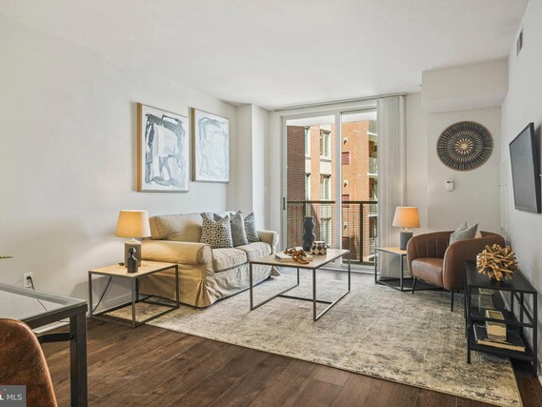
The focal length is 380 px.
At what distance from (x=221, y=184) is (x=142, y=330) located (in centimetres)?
274

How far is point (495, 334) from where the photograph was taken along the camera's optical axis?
2.49m

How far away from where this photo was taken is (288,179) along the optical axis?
6103 millimetres

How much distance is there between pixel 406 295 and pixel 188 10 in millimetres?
3521

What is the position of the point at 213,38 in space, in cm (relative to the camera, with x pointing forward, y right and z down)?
(328, -50, -143)

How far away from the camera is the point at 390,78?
441 cm

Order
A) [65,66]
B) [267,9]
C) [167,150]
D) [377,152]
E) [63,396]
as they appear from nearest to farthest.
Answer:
[63,396], [267,9], [65,66], [167,150], [377,152]

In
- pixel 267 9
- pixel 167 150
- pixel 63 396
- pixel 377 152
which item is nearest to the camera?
pixel 63 396

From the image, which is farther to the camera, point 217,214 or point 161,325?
point 217,214

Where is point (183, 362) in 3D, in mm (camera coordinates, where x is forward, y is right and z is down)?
(2559, -597, 1082)

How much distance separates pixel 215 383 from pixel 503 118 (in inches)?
160

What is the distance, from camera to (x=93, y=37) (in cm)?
325

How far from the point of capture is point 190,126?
482 centimetres

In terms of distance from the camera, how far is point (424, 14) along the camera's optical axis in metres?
2.89

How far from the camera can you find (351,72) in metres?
4.20

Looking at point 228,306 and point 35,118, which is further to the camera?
point 228,306

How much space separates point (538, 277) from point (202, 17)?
117 inches

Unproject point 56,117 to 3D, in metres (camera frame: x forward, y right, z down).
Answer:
(3.23, -1.85, -0.74)

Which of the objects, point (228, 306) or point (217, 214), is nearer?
point (228, 306)

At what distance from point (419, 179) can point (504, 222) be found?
120 cm

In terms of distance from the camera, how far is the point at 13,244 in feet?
9.55

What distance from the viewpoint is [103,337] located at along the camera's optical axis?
299cm

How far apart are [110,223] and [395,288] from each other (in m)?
3.26
